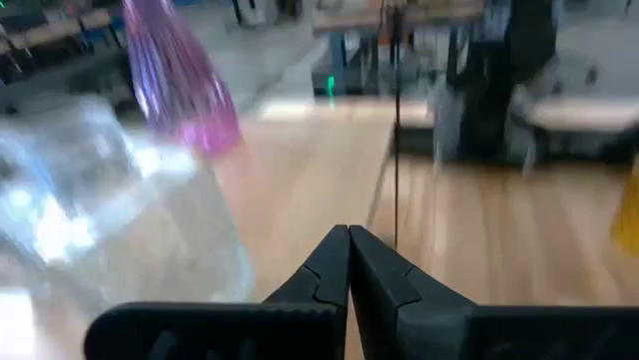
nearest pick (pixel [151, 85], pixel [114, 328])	pixel [114, 328]
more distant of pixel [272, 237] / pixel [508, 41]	pixel [508, 41]
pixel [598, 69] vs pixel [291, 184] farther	pixel [598, 69]
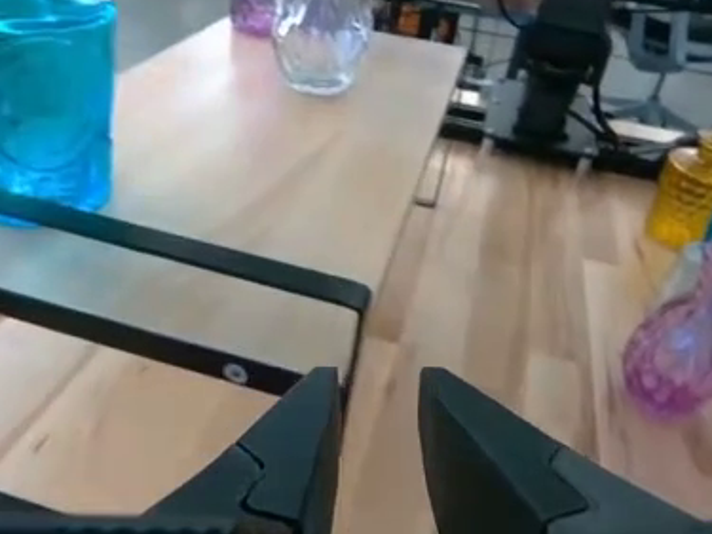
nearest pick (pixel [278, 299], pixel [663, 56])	pixel [278, 299]
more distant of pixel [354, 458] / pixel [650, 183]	pixel [650, 183]
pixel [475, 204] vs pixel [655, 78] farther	pixel [655, 78]
